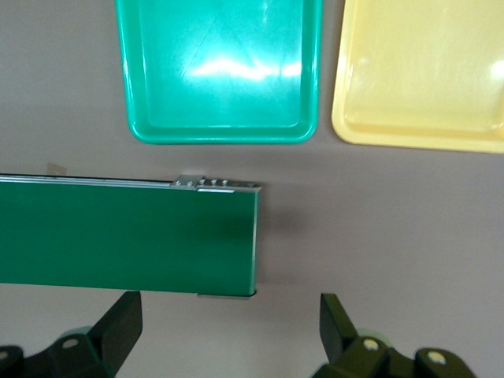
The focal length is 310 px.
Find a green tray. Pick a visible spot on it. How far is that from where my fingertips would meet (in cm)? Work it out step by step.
Where the fingertips would meet: at (234, 301), depth ≈ 16.4 cm
Green tray: at (219, 71), depth ≈ 40.7 cm
Ahead = object depth − fingertip depth = 40.7 − 16.4 = 24.3 cm
Right of the fingertips ≈ -3.6 cm
Down from the fingertips ≈ -21.9 cm
Distance = √(ahead² + right² + down²) = √(24.3² + (-3.6)² + (-21.9)²) = 32.9 cm
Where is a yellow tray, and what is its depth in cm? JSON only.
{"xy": [420, 74], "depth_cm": 40.0}
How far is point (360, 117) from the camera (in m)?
0.42
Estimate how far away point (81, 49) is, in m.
0.41
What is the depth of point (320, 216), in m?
0.46
